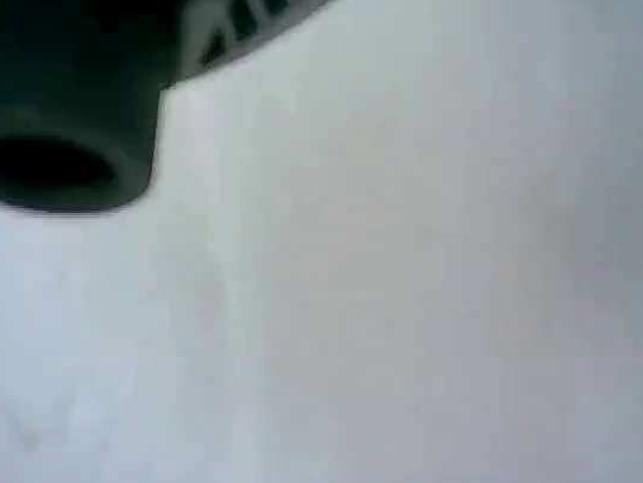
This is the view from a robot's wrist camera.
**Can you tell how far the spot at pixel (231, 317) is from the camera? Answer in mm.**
222 millimetres

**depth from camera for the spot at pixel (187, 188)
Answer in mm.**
225 millimetres

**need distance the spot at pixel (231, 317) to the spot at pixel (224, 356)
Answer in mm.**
16 millimetres

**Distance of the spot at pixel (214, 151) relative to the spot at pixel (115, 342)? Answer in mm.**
90 millimetres

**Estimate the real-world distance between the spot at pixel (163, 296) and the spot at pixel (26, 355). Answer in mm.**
62 millimetres

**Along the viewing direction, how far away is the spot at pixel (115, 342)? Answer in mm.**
225 millimetres

